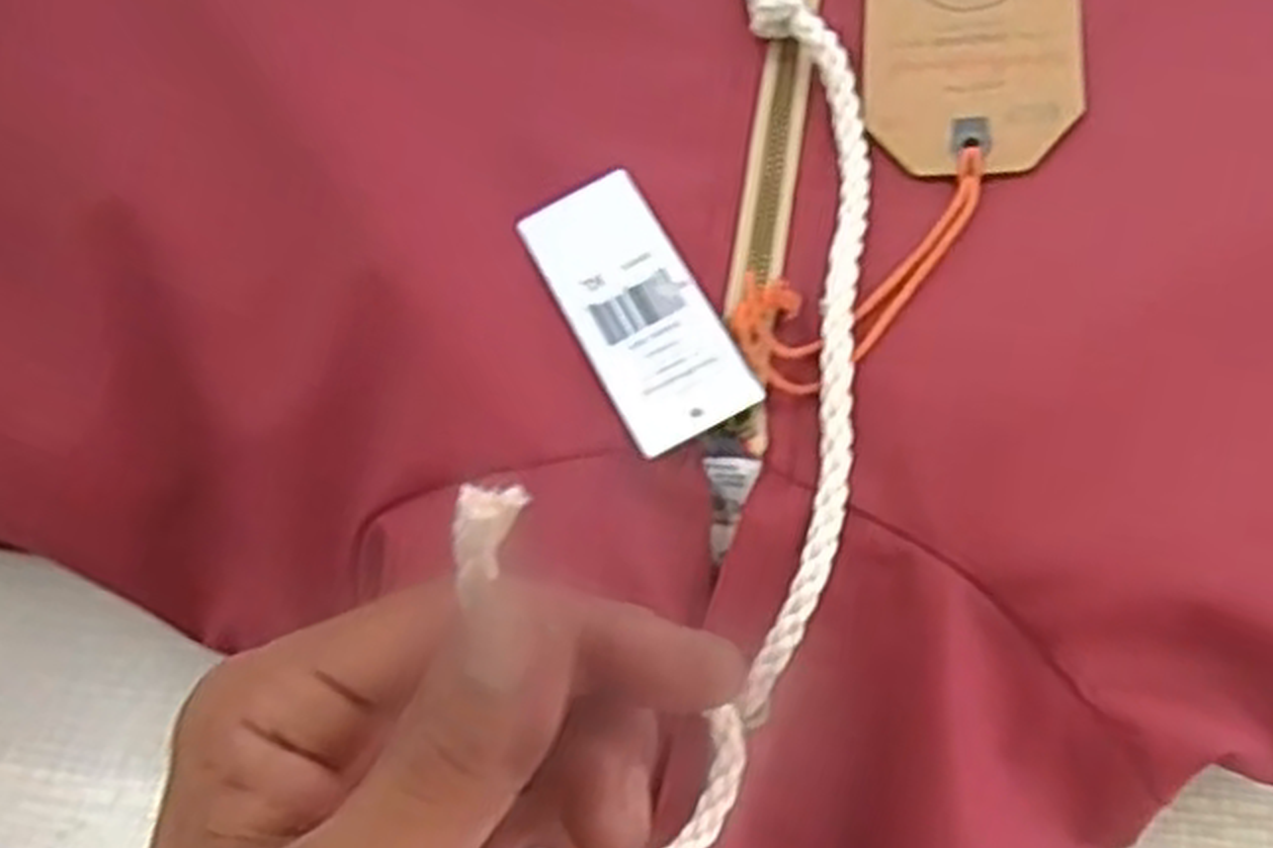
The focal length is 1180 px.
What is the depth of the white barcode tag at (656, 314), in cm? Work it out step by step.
Opposite edges: (573, 190), (710, 431)
Physical size ≈ 7.1 cm
Apparent size = √((710 - 573)² + (431 - 190)²) = 277 px
Depth = focal length · physical size / apparent size = 1180 · 7.1 / 277 = 30.2 cm
